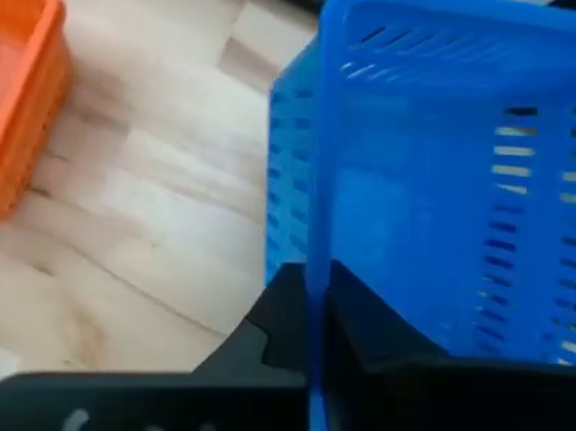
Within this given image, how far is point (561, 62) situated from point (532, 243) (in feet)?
0.22

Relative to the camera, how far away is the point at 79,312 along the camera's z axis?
22.2cm

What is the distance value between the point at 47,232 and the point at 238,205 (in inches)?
3.92

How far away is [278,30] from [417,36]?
14.3 centimetres

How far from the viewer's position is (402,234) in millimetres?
183

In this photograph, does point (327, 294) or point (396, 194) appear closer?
point (327, 294)

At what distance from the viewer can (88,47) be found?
8.90 inches

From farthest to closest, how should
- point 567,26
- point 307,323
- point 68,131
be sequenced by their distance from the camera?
point 68,131 > point 567,26 > point 307,323

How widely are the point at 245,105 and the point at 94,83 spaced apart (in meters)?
0.08

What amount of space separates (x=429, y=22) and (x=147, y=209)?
0.17 metres

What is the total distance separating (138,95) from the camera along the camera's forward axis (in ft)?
0.75

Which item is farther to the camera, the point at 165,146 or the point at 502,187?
the point at 165,146

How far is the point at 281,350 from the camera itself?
65 millimetres

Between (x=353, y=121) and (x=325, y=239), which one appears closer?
(x=325, y=239)

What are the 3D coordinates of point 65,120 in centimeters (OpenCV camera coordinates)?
(-11.7, -5.0, 22.4)

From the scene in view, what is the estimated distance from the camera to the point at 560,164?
157 millimetres

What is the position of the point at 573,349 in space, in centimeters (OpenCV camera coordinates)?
(9.4, 4.4, 15.4)

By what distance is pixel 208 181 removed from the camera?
232 mm

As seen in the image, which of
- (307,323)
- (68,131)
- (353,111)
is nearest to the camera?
(307,323)

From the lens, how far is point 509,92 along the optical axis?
16.7 cm

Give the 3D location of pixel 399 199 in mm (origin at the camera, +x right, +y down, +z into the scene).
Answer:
(44, -6, 181)

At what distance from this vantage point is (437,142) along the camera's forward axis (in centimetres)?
18.1

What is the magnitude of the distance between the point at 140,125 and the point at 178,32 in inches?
2.14
